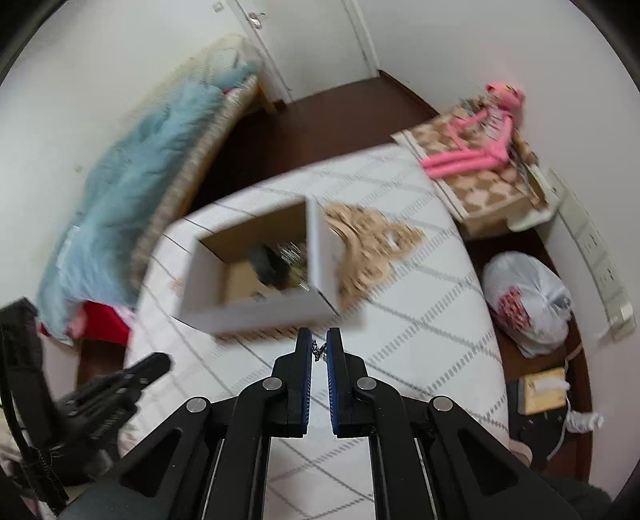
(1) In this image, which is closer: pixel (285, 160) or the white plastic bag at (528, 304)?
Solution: the white plastic bag at (528, 304)
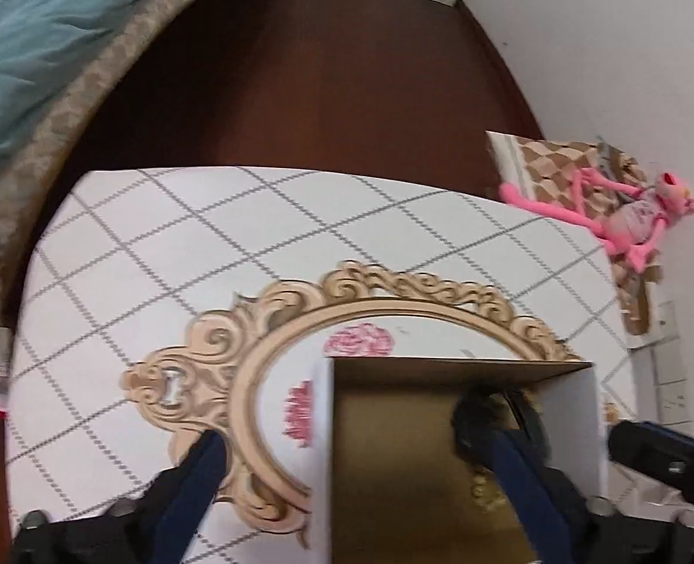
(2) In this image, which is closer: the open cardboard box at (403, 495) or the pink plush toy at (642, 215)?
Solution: the open cardboard box
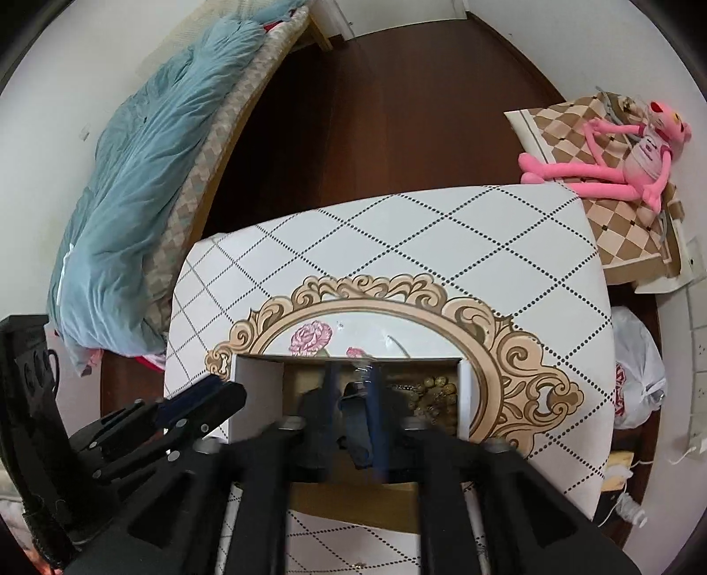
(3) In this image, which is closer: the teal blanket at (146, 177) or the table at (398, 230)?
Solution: the table
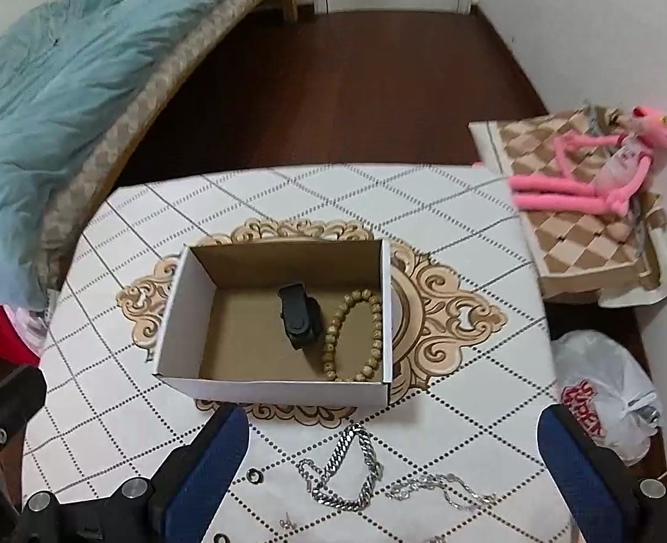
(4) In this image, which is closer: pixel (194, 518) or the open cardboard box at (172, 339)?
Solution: pixel (194, 518)
